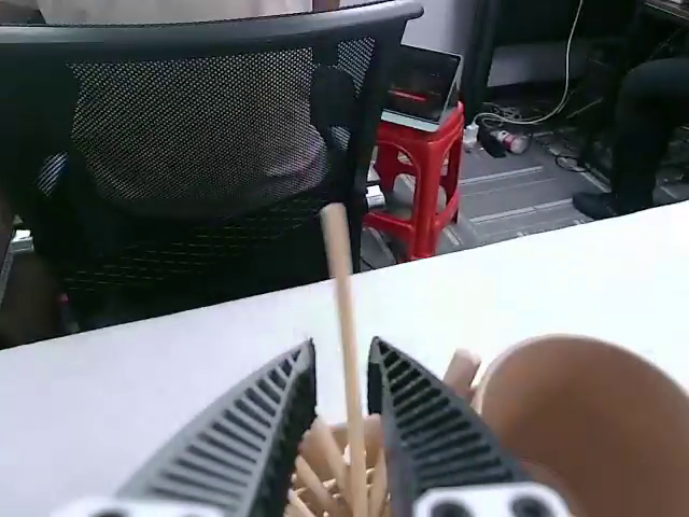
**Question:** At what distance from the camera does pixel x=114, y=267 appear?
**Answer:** 25.8 in

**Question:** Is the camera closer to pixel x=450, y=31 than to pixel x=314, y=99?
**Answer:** no

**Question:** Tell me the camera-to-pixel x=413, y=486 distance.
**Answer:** 3.2 in

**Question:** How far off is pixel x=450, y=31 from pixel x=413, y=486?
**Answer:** 87.8 in

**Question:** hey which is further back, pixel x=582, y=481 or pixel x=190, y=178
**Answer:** pixel x=190, y=178

